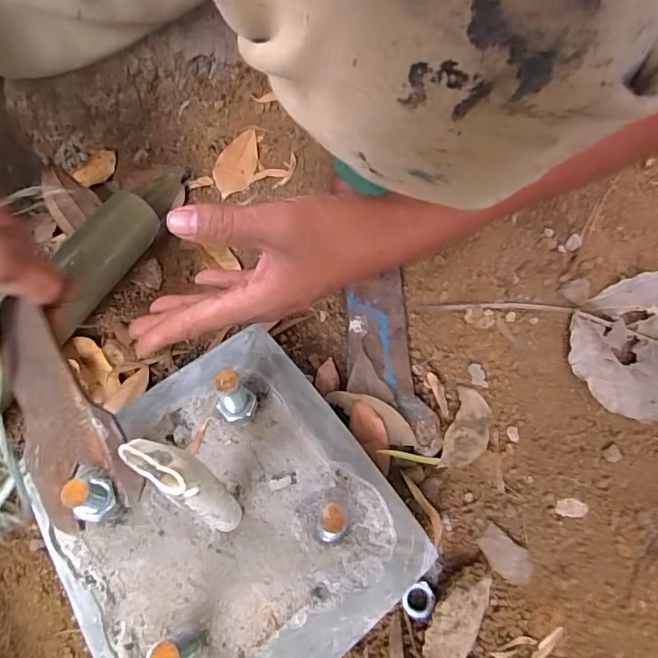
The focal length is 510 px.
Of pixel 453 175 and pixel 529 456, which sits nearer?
pixel 453 175

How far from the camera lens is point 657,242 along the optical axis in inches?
18.96

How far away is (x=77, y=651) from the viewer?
33.8 centimetres

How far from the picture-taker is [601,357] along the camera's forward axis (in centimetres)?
42.1

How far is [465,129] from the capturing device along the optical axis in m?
0.13

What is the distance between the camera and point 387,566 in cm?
30.9

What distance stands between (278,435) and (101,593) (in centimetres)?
14.1

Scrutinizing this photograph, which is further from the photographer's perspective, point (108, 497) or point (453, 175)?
point (108, 497)

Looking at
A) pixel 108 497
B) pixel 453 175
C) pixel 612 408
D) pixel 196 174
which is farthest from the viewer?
pixel 196 174

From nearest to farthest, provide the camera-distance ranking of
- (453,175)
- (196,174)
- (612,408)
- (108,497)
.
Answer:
(453,175), (108,497), (612,408), (196,174)

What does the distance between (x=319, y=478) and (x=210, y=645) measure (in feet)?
0.37

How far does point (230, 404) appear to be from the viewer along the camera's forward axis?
1.034 ft

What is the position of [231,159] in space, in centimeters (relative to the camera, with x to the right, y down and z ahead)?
(-10.1, -17.4, 51.3)

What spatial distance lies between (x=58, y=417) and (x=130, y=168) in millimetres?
317

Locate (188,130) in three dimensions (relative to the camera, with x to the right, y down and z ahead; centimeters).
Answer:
(-15.0, -21.0, 52.7)

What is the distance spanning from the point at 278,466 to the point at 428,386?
0.15 metres

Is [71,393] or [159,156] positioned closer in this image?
[71,393]

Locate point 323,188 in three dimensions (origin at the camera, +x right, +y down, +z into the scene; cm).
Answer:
(-0.6, -13.8, 49.8)

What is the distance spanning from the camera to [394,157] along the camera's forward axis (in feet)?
0.49

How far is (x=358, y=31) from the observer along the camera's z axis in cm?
11.9

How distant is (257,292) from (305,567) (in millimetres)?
170

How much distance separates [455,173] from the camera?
0.15m

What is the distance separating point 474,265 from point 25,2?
412 millimetres
